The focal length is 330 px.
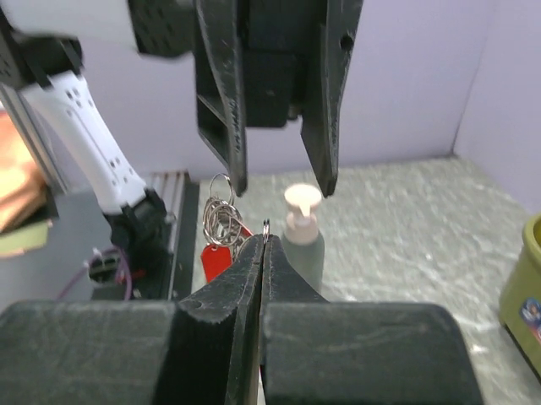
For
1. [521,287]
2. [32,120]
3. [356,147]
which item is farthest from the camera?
[356,147]

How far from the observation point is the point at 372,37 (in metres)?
0.711

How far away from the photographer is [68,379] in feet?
0.097

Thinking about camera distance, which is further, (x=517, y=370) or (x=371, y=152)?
(x=371, y=152)

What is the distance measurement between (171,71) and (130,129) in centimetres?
17.0

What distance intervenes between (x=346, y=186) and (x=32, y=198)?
28.43 inches

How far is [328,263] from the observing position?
0.608 meters

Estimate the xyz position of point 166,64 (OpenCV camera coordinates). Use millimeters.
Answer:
(-229, -285, 689)

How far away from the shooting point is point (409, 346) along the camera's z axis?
3.1 centimetres

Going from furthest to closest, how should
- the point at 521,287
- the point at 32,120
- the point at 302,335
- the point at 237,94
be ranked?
the point at 32,120, the point at 521,287, the point at 237,94, the point at 302,335

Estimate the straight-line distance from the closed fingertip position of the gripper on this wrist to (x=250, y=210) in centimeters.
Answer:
58.7

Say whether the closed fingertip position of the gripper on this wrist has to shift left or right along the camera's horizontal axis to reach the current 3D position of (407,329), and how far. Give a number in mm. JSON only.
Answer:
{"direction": "right", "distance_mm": 18}

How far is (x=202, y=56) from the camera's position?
18.1 cm

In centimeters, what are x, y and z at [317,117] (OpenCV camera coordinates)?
(2.2, -4.5, 18.0)

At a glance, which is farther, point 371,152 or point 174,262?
point 371,152

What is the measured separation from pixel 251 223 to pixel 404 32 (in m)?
0.529

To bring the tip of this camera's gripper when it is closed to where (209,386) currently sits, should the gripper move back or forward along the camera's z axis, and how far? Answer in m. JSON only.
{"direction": "back", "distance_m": 0.100}

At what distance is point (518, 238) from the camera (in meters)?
0.645

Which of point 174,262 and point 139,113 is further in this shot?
point 139,113

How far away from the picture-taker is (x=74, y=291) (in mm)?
563

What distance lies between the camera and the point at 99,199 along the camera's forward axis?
19.82 inches

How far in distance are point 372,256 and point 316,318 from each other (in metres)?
0.619

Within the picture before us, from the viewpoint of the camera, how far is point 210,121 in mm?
204

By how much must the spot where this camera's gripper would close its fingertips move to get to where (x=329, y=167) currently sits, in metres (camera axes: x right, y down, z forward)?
(0.031, -0.035, 0.016)

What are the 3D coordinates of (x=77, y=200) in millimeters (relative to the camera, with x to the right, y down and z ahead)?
(-463, -1, 766)

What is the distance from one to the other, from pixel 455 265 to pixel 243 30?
1.894 ft

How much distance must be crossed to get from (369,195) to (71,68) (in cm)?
61.1
